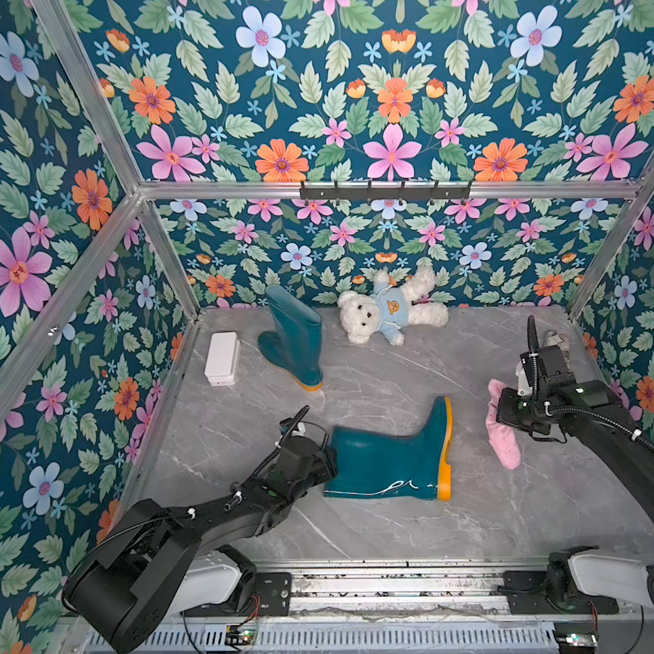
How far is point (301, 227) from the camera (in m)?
1.05
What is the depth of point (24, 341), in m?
0.65
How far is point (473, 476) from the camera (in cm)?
90.1
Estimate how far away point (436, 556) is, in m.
0.80
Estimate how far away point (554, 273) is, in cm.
116.6
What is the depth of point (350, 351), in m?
1.13
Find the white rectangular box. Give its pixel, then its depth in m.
(222, 359), 1.049 m
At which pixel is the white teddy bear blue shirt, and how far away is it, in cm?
(391, 307), 112.3 cm
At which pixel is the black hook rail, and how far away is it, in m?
(336, 193), 0.936 m
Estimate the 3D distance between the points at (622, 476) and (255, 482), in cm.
54.6
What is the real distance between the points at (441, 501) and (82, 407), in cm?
76.5
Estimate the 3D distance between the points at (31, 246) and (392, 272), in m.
0.81
